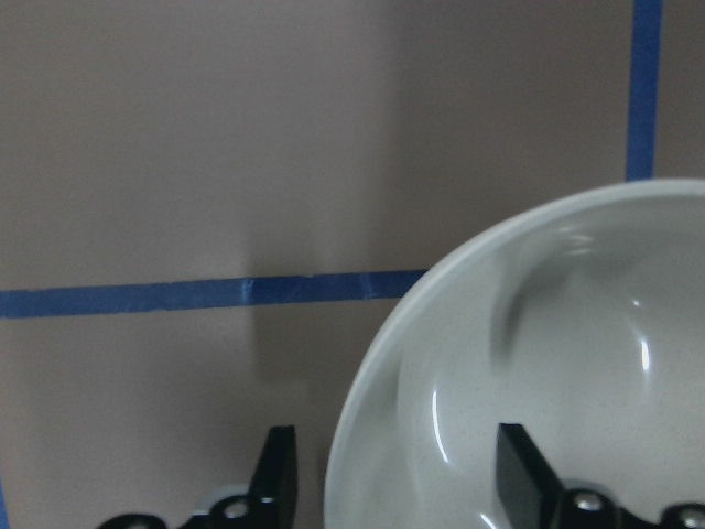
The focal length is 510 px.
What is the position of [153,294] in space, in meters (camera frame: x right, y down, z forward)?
(-0.071, 0.010, 0.180)

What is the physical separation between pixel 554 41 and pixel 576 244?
0.069m

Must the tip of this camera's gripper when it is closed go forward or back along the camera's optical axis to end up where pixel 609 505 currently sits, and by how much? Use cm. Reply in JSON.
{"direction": "back", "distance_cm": 5.3}

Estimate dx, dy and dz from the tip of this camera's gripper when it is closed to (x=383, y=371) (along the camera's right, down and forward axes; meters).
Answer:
(-0.003, -0.022, 0.014)

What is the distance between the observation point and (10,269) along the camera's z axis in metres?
0.176

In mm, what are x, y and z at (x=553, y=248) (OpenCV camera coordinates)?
(69, -6, 178)

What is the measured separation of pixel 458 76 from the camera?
0.569 feet

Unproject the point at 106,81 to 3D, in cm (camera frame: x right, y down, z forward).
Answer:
(-8.2, -6.1, 16.9)

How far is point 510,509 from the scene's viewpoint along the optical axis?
13.6cm

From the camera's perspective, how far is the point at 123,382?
0.184 m

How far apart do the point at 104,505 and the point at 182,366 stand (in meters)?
0.063

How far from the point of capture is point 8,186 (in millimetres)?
172

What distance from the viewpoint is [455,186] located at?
179mm

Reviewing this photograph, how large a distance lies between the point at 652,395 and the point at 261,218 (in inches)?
6.04

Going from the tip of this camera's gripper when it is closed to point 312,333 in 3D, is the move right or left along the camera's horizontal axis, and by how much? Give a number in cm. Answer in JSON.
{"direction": "left", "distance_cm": 2.8}

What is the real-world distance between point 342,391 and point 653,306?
0.115m

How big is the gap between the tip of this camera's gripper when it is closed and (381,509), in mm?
23

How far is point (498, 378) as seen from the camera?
186 millimetres

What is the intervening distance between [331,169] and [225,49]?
0.052 meters

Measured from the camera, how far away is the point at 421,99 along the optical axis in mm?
174

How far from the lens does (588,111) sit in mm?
178
